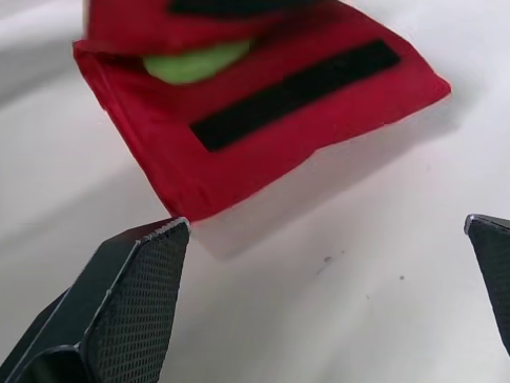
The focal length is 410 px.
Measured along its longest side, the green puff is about 5.4 cm.
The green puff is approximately 1.5 cm in width.
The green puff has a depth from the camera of 22.9 cm.
